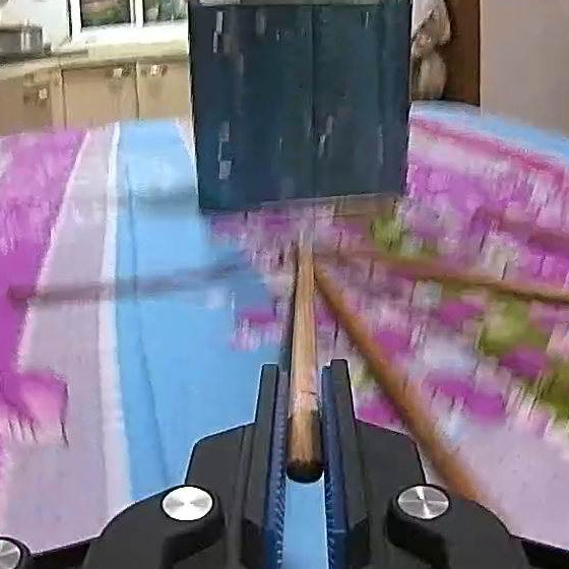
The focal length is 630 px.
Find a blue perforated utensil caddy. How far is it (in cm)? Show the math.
Position in the image: (299, 81)
Endpoints: (193, 104), (408, 94)
Size in the image = √((408 − 193)² + (104 − 94)²) = 215 px
Physical size ≈ 14.0 cm
Depth = focal length × physical size ÷ size in the image = 630 × 14.0 ÷ 215 = 41.0 cm
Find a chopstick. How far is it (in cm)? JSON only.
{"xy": [445, 453], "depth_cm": 17.0}
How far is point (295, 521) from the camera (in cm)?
14.8
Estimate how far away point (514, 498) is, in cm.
15.1
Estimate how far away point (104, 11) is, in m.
3.502
